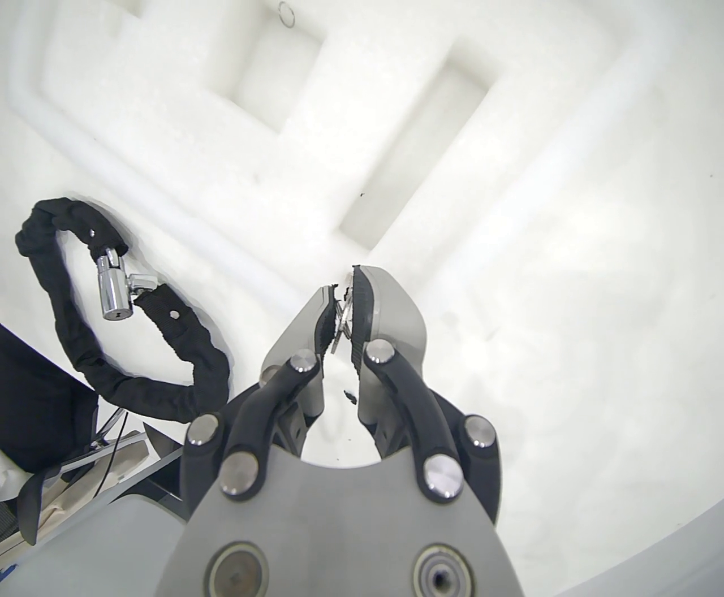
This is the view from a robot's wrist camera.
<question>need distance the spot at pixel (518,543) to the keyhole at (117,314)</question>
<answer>~0.40 m</answer>
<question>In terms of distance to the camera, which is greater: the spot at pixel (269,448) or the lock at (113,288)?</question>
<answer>the lock at (113,288)</answer>
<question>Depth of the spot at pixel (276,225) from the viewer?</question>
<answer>~0.15 m</answer>
